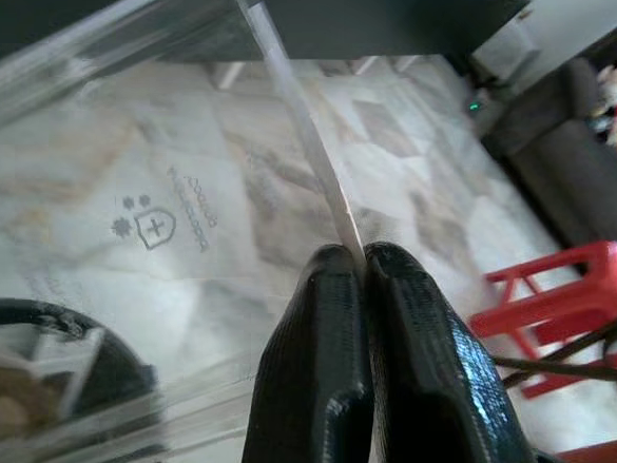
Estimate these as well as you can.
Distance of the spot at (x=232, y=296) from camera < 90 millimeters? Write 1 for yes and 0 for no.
0
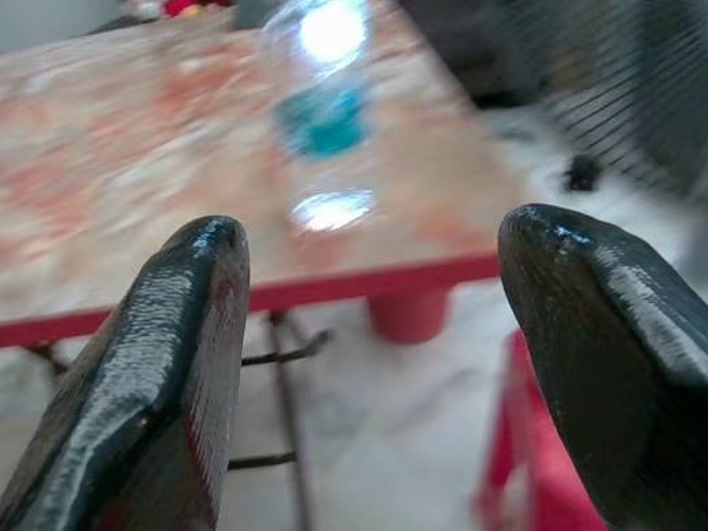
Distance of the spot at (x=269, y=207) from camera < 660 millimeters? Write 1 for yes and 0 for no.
1
